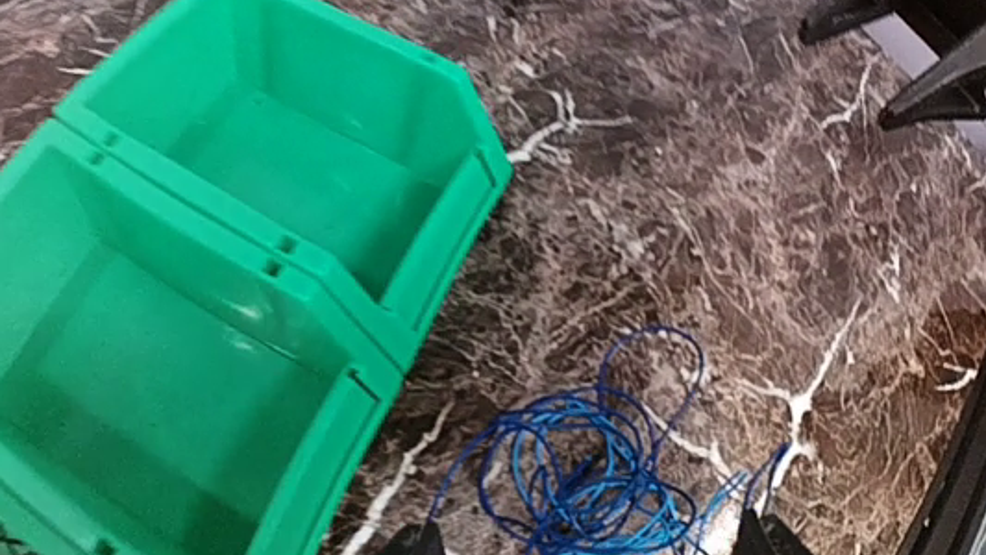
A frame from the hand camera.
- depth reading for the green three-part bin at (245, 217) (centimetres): 20.6
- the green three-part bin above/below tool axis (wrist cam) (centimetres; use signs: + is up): +0.3
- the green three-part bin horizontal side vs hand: left
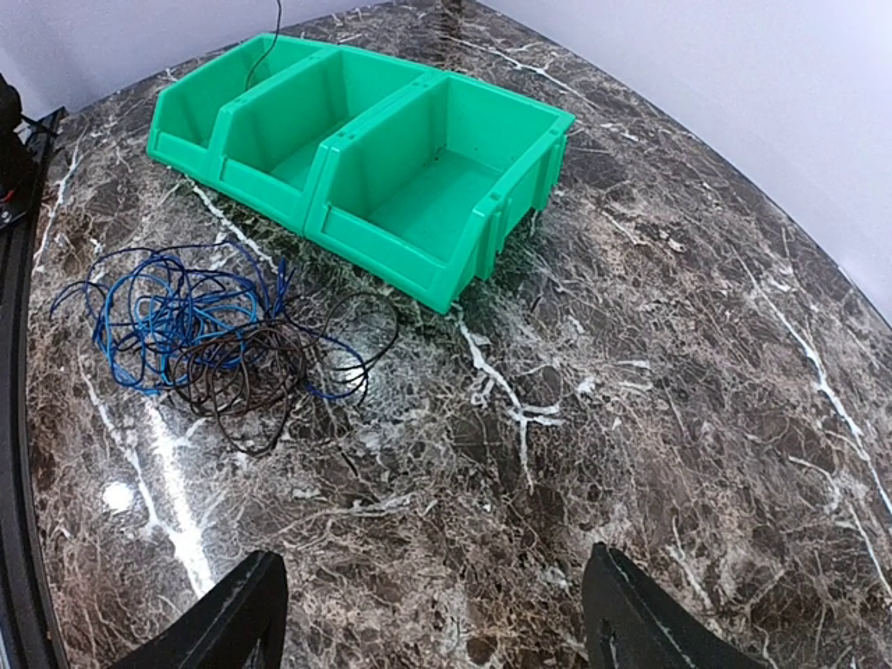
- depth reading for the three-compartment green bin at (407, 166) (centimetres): 37.7
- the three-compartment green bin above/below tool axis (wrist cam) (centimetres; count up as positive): +5.0
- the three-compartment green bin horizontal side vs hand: left
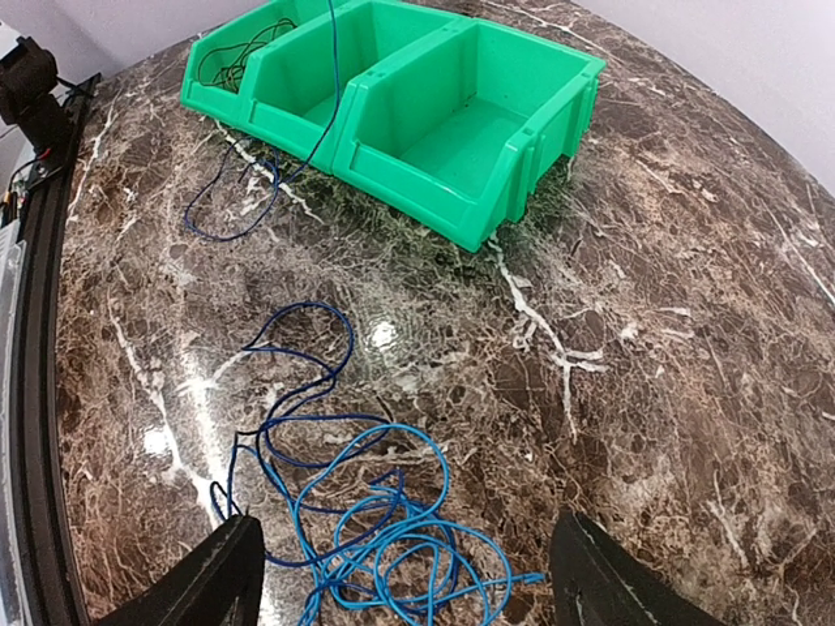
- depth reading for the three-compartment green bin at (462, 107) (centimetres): 36.5
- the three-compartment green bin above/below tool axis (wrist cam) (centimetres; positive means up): +9.5
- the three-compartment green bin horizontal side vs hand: right
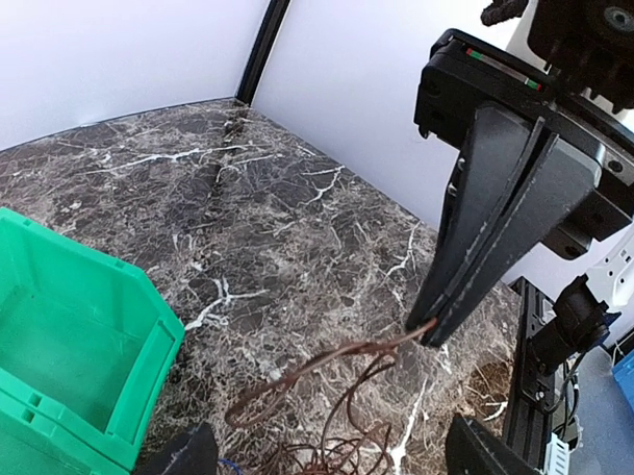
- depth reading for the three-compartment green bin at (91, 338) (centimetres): 24.3
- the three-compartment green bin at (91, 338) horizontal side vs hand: left
